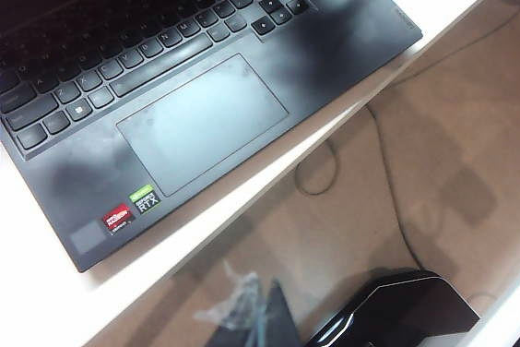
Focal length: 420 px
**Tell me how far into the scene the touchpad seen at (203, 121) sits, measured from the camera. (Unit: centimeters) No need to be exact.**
35cm

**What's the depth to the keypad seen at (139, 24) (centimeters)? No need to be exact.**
38cm

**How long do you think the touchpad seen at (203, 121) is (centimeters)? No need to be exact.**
12cm

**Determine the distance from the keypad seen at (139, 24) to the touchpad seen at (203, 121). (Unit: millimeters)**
112mm

